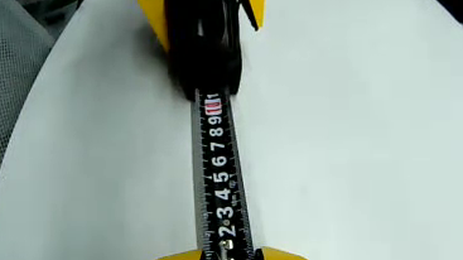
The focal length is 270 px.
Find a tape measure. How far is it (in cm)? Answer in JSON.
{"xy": [223, 226], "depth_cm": 12.2}
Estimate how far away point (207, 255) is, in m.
0.113
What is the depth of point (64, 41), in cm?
26.0
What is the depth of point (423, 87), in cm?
19.2
